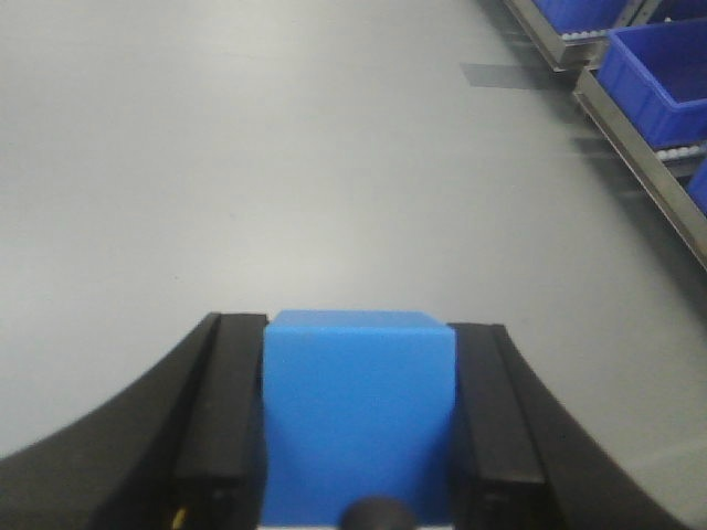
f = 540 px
Of the surface at <83, 125> and the blue block at <359, 432>, the camera is closer to the blue block at <359, 432>.
In this image, the surface at <449, 71> is behind the surface at <228, 220> by roughly 0.65m.
The surface at <614, 363> appears at a camera distance of 1.28m.
In camera coordinates, the surface at <262, 76> has a depth of 1.80m.
In this image, the depth of the surface at <550, 113> is roughly 2.00m.
The surface at <246, 486> appears at a camera distance of 0.08m.
